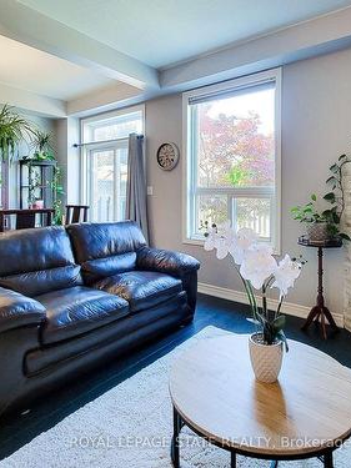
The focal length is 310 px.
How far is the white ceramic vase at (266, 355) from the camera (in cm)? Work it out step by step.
Edge pixels: (261, 334), (261, 382)
True size ≈ 19.2 cm
Size in pixels = 382 − 334 = 48 px
Depth = focal length × true size ÷ size in pixels = 310 × 19.2 ÷ 48 = 124.0 cm
